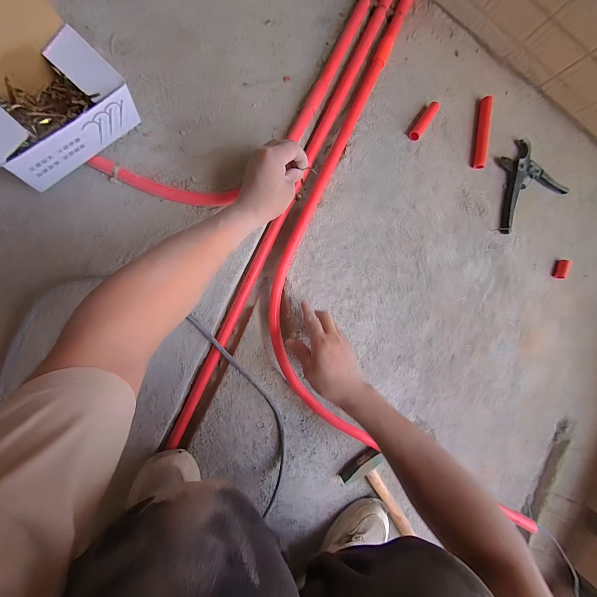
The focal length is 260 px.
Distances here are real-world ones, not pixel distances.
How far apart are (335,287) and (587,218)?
0.608 meters

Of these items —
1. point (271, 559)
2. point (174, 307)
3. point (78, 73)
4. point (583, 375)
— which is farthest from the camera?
point (583, 375)

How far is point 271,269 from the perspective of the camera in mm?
495

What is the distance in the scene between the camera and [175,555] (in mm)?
128

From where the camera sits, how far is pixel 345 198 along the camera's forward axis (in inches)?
18.95

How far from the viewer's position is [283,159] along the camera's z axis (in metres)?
0.341

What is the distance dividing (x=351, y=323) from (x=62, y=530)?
437 millimetres

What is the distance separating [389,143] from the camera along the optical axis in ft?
1.594

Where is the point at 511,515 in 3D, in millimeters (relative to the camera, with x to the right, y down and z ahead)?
(446, 454, 534)

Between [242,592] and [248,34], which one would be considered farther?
[248,34]

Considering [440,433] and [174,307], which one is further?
[440,433]

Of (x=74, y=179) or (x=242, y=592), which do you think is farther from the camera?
(x=74, y=179)

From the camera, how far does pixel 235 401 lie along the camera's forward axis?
467 mm

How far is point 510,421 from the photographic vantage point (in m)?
0.591

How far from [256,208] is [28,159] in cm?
27.8

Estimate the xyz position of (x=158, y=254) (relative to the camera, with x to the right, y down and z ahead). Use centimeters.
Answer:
(-15.0, -4.7, 27.4)

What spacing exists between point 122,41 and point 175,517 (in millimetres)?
608

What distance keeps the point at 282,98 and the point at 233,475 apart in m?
0.683

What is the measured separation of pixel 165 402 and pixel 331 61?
665 millimetres

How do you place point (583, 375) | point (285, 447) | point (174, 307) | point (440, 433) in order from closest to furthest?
1. point (174, 307)
2. point (285, 447)
3. point (440, 433)
4. point (583, 375)

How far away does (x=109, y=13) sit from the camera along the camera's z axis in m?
0.385

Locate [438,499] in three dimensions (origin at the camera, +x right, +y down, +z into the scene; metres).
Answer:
(0.167, 0.240, 0.304)

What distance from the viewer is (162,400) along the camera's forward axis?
44.2 centimetres
